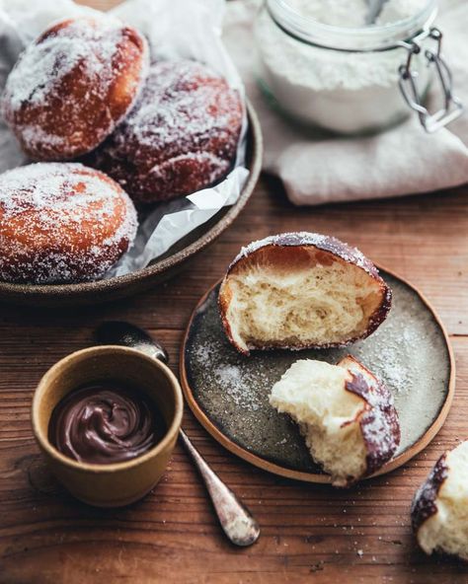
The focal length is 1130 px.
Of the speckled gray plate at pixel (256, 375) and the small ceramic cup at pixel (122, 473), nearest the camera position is the small ceramic cup.
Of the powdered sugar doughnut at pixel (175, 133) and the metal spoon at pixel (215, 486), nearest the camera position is the metal spoon.
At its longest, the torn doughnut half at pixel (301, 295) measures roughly ninety-seven millimetres.
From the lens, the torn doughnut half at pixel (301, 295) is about six hundred thirty-seven millimetres away.
